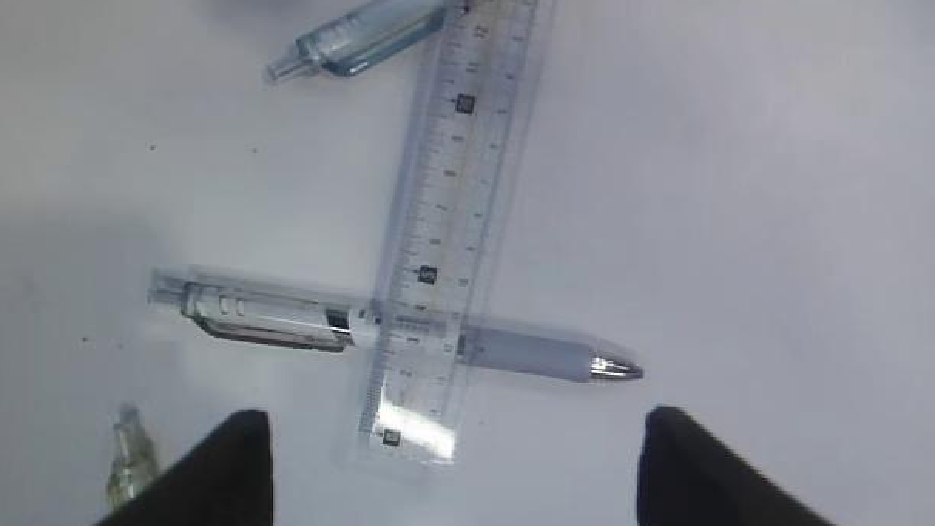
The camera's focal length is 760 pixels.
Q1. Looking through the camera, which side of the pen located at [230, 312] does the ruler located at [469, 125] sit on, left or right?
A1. right

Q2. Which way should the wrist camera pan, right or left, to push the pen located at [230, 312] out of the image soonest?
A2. right

